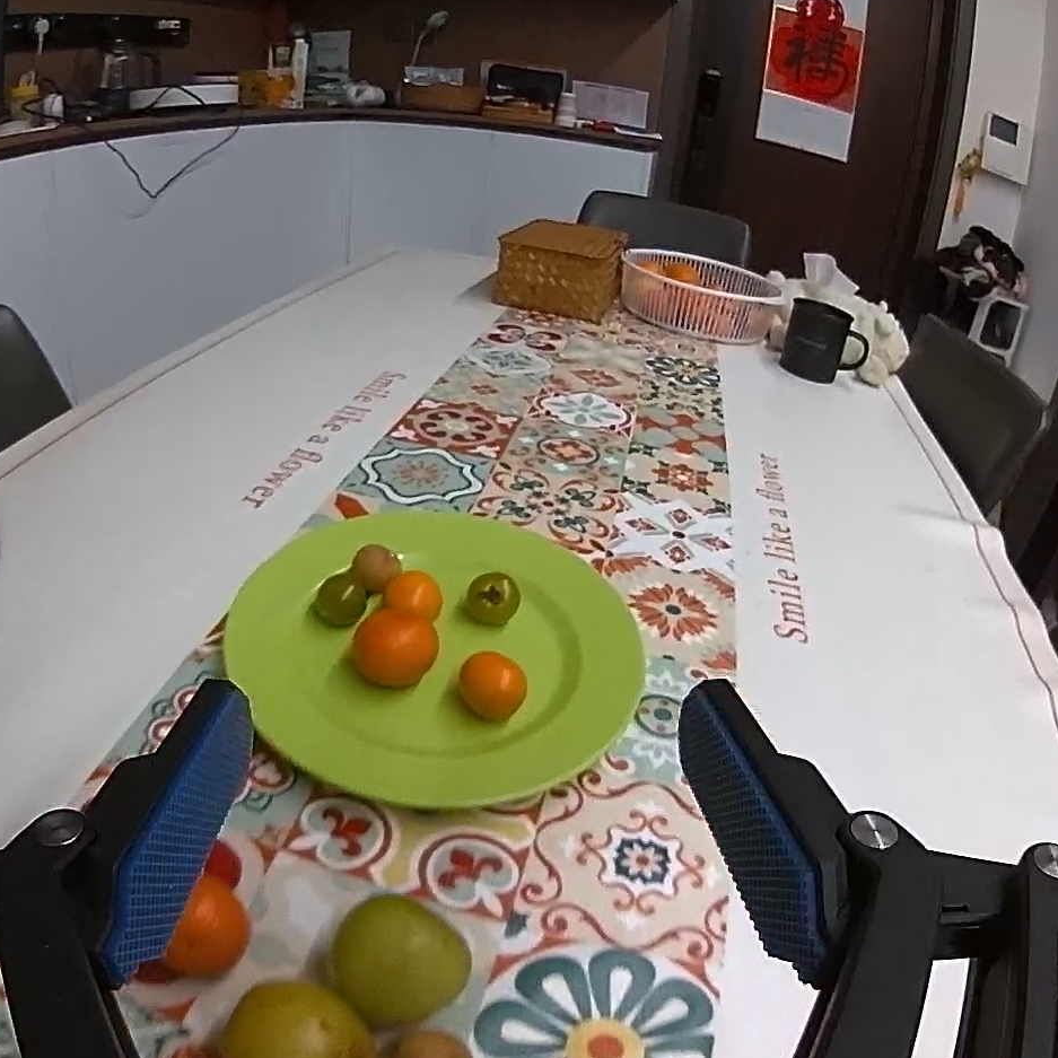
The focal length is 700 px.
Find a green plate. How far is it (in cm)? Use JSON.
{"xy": [413, 745], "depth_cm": 30.8}
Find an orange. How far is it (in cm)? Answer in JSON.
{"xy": [395, 648], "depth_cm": 32.4}
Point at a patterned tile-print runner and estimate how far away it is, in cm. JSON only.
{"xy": [583, 893], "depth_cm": 25.3}
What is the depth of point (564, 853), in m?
0.270
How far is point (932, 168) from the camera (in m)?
1.693
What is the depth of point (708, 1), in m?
1.777
